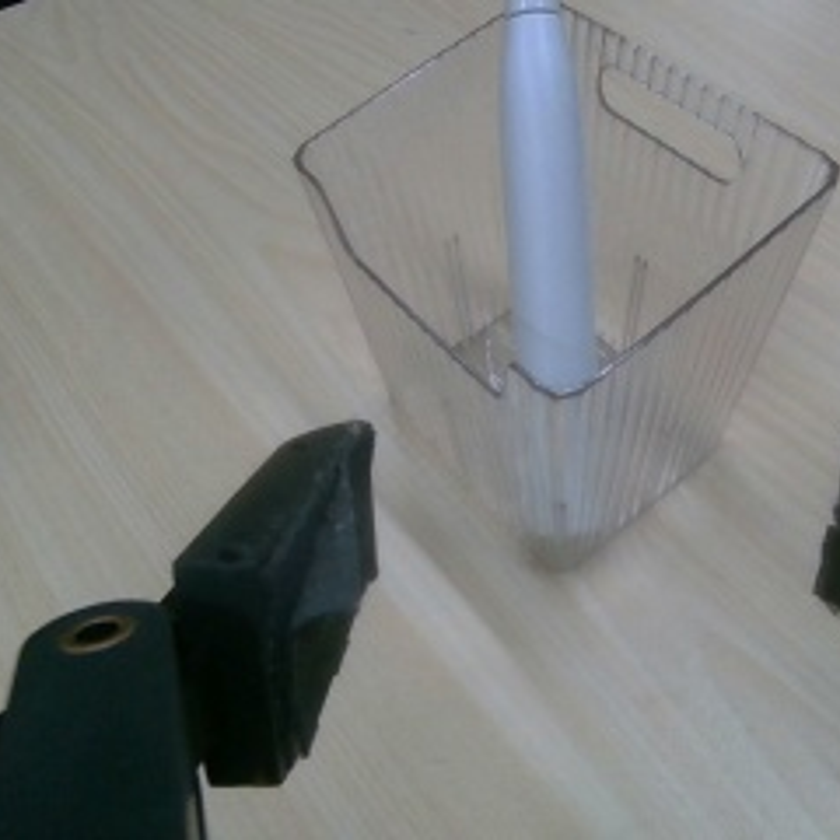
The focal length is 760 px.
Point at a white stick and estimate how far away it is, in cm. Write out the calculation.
Pixel: (544, 162)
Edge pixels: (504, 197), (585, 193)
Apparent size = sqrt((585 - 504)**2 + (197 - 193)**2) = 81 px
Real size ~ 2.2 cm
Distance = focal length * real size / apparent size = 760 * 2.2 / 81 = 20.6 cm
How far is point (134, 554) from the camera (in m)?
0.25
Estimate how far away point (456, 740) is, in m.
0.22
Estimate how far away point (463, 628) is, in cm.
23.6
